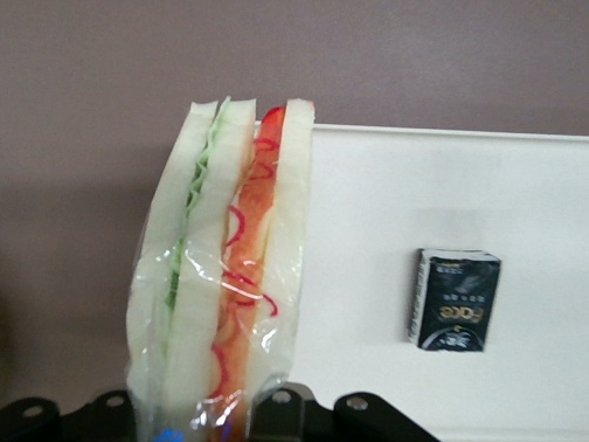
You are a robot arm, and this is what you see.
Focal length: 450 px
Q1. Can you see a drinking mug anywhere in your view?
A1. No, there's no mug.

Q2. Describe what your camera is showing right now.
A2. A sandwich in clear plastic is at the black gripper, with a small dark packet lying on a white surface to the right and a brownish-grey area behind.

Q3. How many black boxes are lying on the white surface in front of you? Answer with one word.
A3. One

Q4. Tell me which of point x=420, y=19 and the plastic-wrapped sandwich seen at x=222, y=302 is more distant from the lens.
A4. point x=420, y=19

Q5. What's the range from the camera to point x=22, y=282? No need to be exact.
A5. 344 millimetres

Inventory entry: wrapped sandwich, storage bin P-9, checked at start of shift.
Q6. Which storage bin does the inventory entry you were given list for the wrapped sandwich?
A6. The wrapped sandwich is listed in storage bin P-9.

